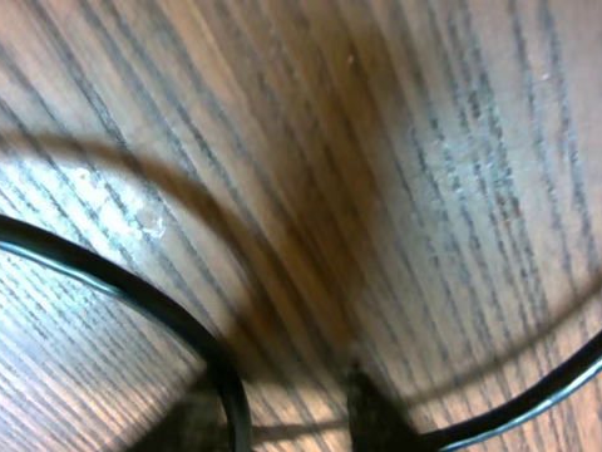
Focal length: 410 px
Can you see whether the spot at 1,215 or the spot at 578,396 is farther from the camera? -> spot at 578,396
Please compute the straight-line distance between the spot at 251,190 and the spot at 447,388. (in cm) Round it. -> 7
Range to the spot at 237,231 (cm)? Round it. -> 8
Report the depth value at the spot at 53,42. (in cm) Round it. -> 6
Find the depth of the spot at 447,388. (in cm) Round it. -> 10
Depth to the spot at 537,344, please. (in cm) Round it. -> 9
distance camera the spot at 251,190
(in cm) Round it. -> 7
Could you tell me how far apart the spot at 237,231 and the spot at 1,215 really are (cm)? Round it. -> 5
